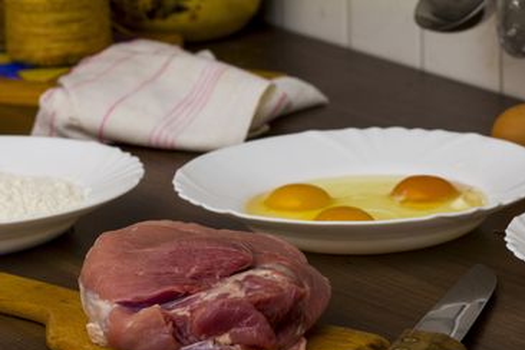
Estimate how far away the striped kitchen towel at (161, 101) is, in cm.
162.6
